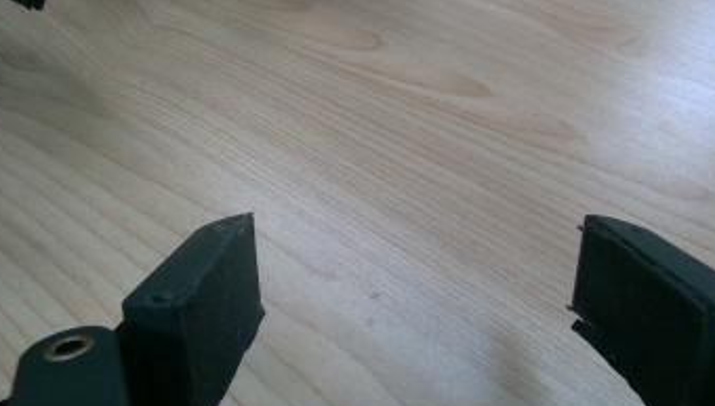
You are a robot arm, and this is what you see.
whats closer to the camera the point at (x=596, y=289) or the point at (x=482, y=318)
The point at (x=596, y=289).
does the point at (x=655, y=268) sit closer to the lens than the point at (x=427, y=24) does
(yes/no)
Yes.
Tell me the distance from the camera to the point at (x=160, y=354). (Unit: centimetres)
About 6.7 cm.
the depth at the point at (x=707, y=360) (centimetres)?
About 6.0 cm.
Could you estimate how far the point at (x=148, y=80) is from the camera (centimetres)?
About 18.8 cm.
